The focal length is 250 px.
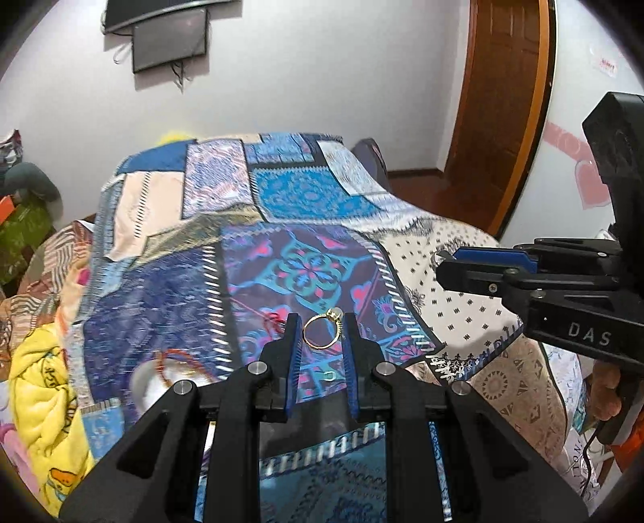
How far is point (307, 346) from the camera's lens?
230 millimetres

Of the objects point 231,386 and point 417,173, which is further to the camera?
point 417,173

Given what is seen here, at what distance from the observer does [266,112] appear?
3.948 ft

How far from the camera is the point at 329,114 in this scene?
1357mm

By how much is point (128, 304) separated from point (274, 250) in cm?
19.4

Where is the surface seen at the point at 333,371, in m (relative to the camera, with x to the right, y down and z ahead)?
(0.009, 0.105, 0.215)

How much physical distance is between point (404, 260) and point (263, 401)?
0.278 metres

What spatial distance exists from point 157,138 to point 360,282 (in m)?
1.374

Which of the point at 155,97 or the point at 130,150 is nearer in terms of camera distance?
the point at 155,97

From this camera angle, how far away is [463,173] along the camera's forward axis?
69.42 inches

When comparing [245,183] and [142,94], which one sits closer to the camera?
[245,183]

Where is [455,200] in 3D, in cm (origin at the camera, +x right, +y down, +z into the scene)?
(109.3, -48.3, 180.2)

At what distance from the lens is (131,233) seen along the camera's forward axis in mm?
394

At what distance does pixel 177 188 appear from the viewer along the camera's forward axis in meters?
0.512

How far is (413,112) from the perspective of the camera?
1563 mm

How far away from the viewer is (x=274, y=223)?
1.225 feet

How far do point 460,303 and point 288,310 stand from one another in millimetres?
196

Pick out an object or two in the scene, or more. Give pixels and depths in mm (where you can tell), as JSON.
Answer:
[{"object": "patchwork quilt", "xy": [306, 193], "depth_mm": 575}, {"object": "pearl-set gold ring", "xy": [323, 331]}]
